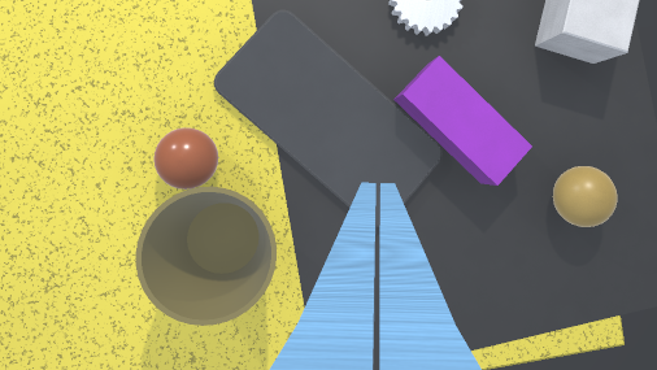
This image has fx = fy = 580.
1. The cube near (588, 16) — depth?
39.0 centimetres
2. How do I reposition the tool tip sideways and up or down so it's aimed at the cup near (205, 256)?
11.6 centimetres to the left; 14.8 centimetres down
3. From the wrist camera view, is the ball near (584, 196) on the gripper's left side? (Y/N)
N
4. Is the block near (462, 122) sitting left or right of the fingertips?
Right
5. Am I to the right of the cube near (588, 16), meaning I should slide left? (Y/N)
N
